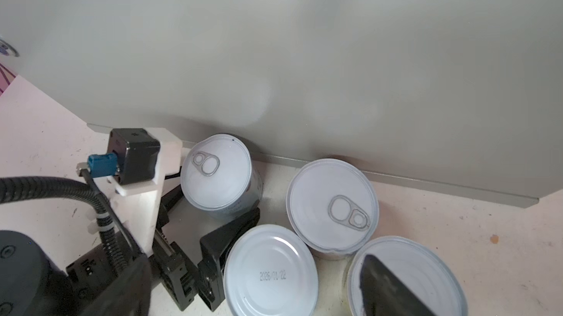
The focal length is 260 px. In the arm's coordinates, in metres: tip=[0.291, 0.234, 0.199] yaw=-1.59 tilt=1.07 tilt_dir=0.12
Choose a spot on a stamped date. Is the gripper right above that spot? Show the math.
Stamped date: pixel (272, 275)
Spot straight below the gripper: (288, 287)
Gap right in the picture ≈ -0.012 m
Gap up in the picture ≈ 0.008 m
Picture right, in the arm's axes = (cos(yaw), sin(yaw)) = (cos(-1.59), sin(-1.59)) = (-0.019, -1.000)
Picture up, in the arm's axes = (-sin(yaw), cos(yaw)) = (1.000, -0.019)
Move = gap right · picture right + gap up · picture up = -0.012 · (-0.019, -1.000) + 0.008 · (1.000, -0.019) = (0.008, 0.012) m
New position = tip + move = (0.291, 0.234) + (0.008, 0.012) = (0.299, 0.246) m
Distance to move = √(0.008² + 0.012²) = 0.014 m
Lined up (within 0.02 m)? 0.014 < 0.02, so yes
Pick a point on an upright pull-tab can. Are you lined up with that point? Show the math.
Upright pull-tab can: pixel (217, 172)
Spot straight below the gripper: (288, 287)
Gap right in the picture ≈ -0.064 m
Gap up in the picture ≈ 0.094 m
Picture right, in the arm's axes = (cos(yaw), sin(yaw)) = (cos(-1.59), sin(-1.59)) = (-0.019, -1.000)
Picture up, in the arm's axes = (-sin(yaw), cos(yaw)) = (1.000, -0.019)
Move = gap right · picture right + gap up · picture up = -0.064 · (-0.019, -1.000) + 0.094 · (1.000, -0.019) = (0.095, 0.062) m
New position = tip + move = (0.291, 0.234) + (0.095, 0.062) = (0.386, 0.296) m
Distance to move = √(0.095² + 0.062²) = 0.113 m
Lined up (within 0.02 m)? 0.113 ≥ 0.02, so no
